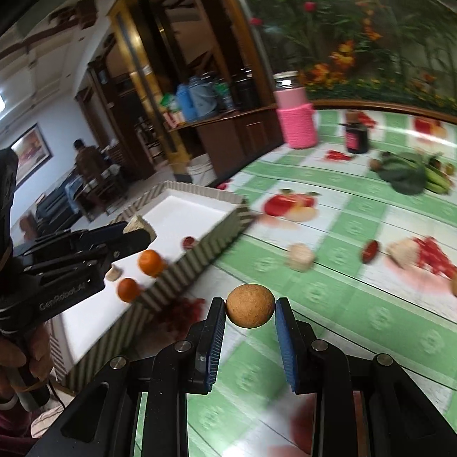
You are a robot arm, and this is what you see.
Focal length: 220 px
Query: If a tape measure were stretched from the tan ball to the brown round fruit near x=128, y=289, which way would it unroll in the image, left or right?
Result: Left
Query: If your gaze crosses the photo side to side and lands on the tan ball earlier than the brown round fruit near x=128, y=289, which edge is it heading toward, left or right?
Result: Left
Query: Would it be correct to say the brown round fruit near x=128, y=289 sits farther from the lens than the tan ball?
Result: Yes
